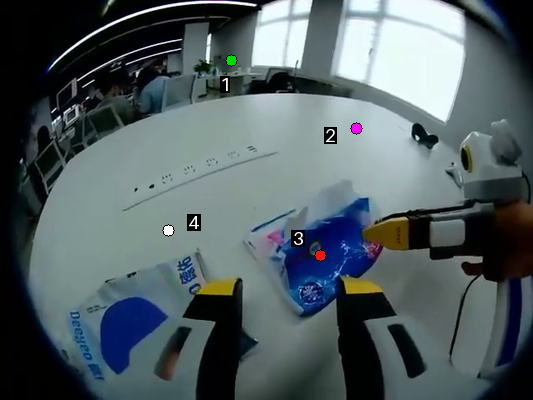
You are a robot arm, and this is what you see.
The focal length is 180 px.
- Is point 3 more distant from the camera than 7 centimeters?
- Yes
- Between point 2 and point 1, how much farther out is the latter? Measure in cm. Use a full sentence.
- Relative to the camera, point 1 is deeper than point 2 by 304.1 centimeters.
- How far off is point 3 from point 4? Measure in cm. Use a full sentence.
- Taking depth into account, point 4 and point 3 are 17.8 centimeters apart.
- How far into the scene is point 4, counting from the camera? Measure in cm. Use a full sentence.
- Point 4 has a depth from the camera of 17.9 centimeters.
